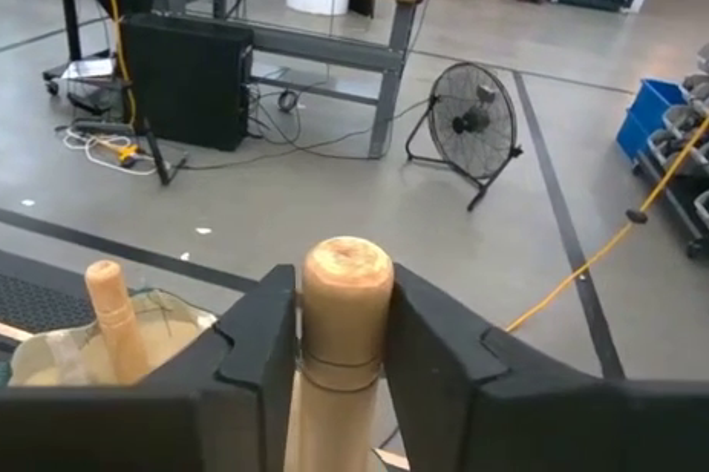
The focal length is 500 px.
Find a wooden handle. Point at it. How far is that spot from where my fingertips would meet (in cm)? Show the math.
Where the fingertips would meet: at (339, 284), depth ≈ 10.9 cm
Wooden handle: at (103, 275), depth ≈ 22.2 cm
Forward = object depth − fingertip depth = 22.2 − 10.9 = 11.3 cm
Right of the fingertips ≈ -9.5 cm
Down from the fingertips ≈ 1.5 cm
Straight-line distance = √(forward² + right² + down²) = √(11.3² + (-9.5)² + 1.5²) = 14.8 cm
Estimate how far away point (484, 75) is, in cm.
221.8
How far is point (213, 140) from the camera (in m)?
2.501
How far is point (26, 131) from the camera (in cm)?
252.0
